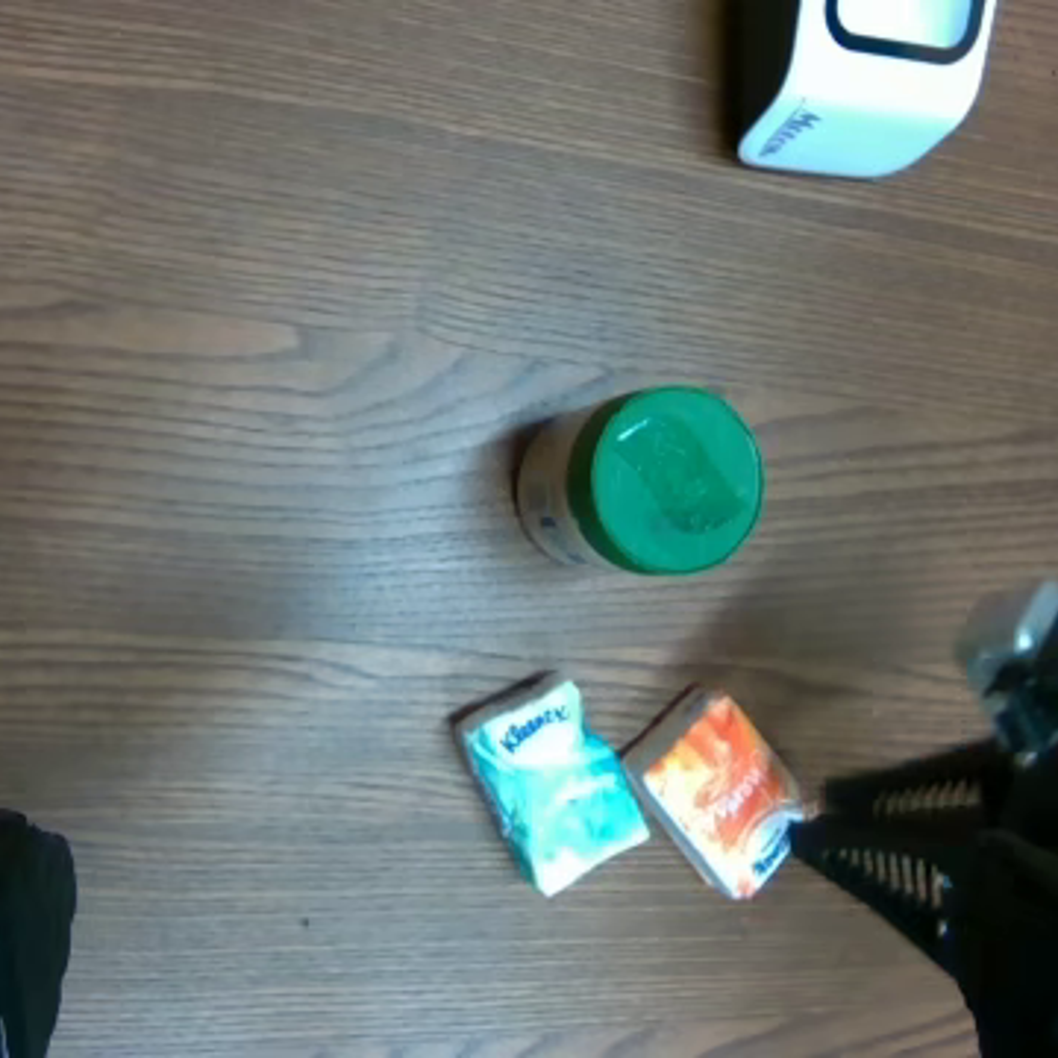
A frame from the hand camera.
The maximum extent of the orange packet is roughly 7.9 cm.
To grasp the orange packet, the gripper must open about 5.5 cm.
